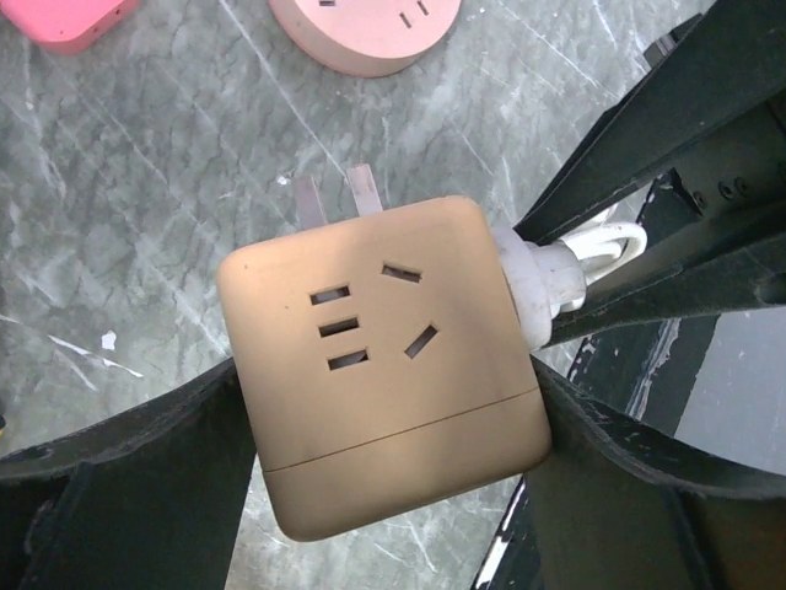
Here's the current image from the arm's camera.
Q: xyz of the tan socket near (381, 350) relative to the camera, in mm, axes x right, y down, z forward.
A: (-6, 10, 100)
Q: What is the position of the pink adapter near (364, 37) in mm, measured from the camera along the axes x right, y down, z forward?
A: (-23, -126, 254)
